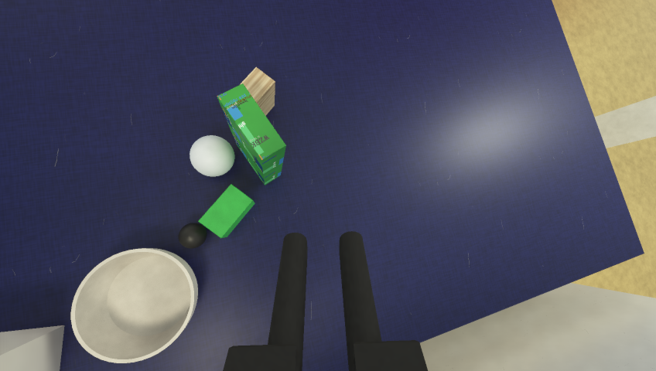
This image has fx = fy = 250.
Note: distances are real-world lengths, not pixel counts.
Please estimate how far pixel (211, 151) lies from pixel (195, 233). 126 mm
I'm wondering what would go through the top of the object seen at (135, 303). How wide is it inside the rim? 137 mm
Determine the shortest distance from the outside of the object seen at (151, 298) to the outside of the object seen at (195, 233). 15 mm
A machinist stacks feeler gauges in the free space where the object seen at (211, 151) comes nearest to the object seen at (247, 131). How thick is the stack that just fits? 11 mm
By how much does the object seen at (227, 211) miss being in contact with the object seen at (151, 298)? 58 mm
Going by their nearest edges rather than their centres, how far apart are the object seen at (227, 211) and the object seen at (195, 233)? 6 mm
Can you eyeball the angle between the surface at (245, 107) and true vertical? 90 deg
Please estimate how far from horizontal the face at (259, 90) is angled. 1 deg
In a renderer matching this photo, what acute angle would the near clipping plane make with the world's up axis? 74 deg
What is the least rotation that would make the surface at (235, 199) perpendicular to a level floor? 90 deg
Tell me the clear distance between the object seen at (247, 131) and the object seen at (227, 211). 36 mm
